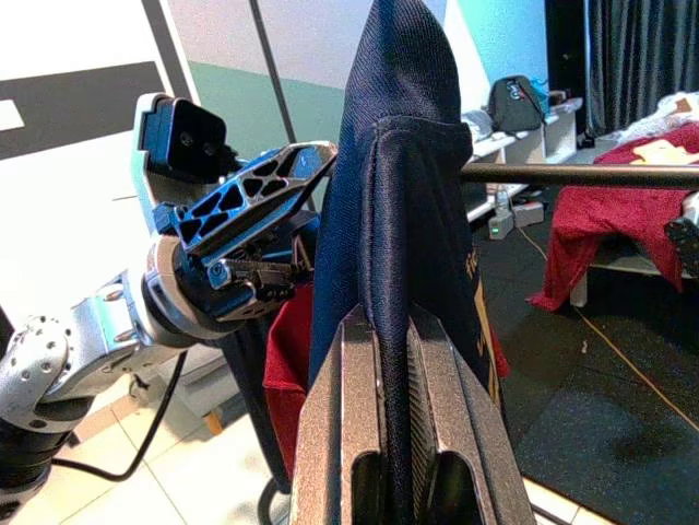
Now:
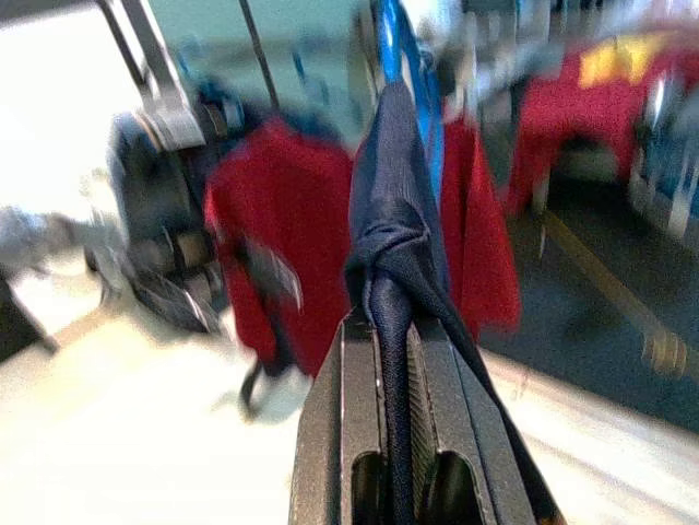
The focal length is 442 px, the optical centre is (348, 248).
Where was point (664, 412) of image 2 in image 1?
out of view
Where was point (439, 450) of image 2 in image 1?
on the gripper
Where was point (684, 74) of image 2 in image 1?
out of view
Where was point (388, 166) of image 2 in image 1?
moved
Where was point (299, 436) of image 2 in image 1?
on the gripper
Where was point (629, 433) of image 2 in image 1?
out of view
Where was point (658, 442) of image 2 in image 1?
out of view
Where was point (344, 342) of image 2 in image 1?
on the gripper
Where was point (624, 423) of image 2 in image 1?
out of view
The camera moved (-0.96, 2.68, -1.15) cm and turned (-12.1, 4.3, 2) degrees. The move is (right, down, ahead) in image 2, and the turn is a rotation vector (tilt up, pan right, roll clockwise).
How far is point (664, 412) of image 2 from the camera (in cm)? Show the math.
Same point in image 1: out of view, so can't triangulate
Estimated depth ~ 88.3 cm
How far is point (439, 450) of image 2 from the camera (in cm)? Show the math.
Same point in image 1: it moves with the camera, so can't triangulate
Estimated depth ~ 6.5 cm
